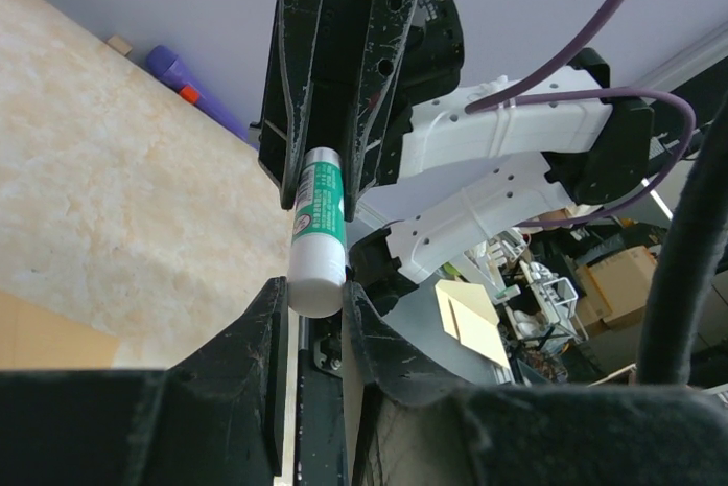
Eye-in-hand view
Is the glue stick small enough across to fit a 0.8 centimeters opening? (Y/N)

N

